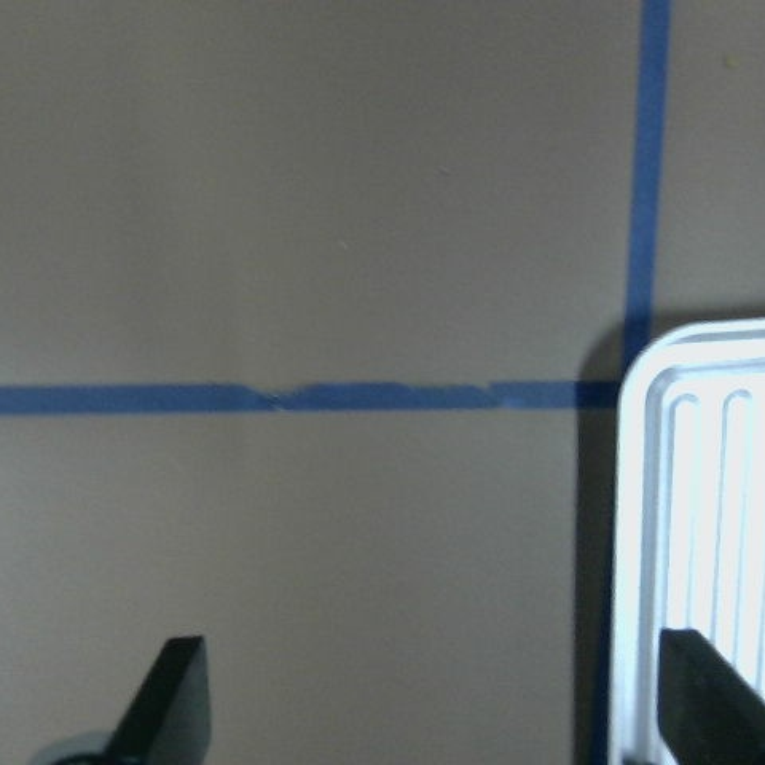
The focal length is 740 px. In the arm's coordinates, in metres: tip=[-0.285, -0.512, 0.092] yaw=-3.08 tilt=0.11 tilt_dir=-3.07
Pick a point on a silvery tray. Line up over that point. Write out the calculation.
Silvery tray: at (753, 528)
Where the gripper would land: (376, 513)
Gap right in the image ≈ 0.142 m
Gap up in the image ≈ -0.013 m
Image right, in the arm's axes = (cos(yaw), sin(yaw)) = (cos(-3.08), sin(-3.08)) = (-0.998, -0.062)
Image up, in the arm's axes = (-sin(yaw), cos(yaw)) = (0.062, -0.998)
Move = gap right × image right + gap up × image up = 0.142 × (-0.998, -0.062) + (-0.013) × (0.062, -0.998) = (-0.143, 0.004) m
Target = tip + move = (-0.285, -0.512) + (-0.143, 0.004) = (-0.428, -0.508) m
Length of the move = √((-0.143)² + 0.004²) = 0.143 m
Already lined up (within 0.02 m)? 0.143 ≥ 0.02, so no
